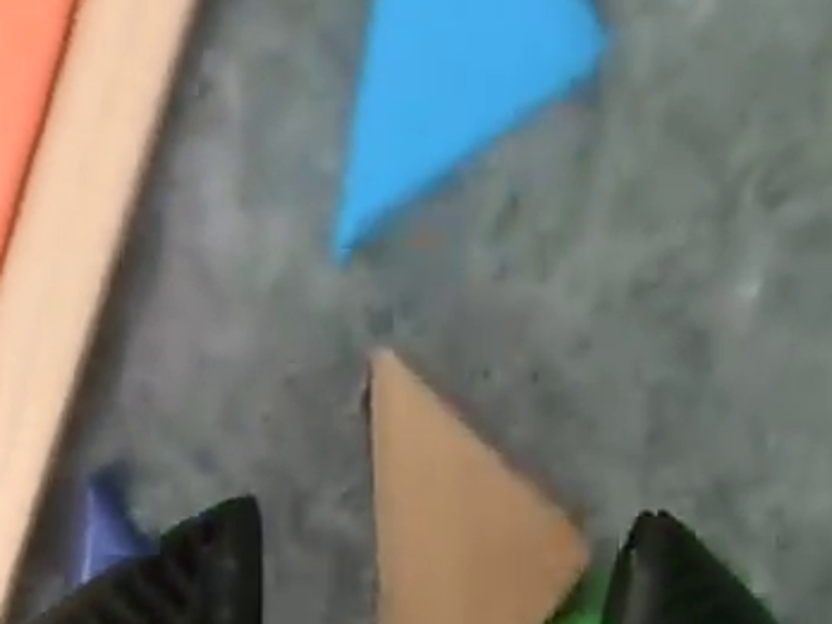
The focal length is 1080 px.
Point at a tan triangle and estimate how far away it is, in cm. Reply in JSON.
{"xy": [460, 553], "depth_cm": 12.6}
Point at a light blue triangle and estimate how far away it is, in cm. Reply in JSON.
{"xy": [465, 15], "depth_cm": 10.9}
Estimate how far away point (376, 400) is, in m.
0.124
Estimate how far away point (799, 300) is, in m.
0.124
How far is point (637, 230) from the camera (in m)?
0.122
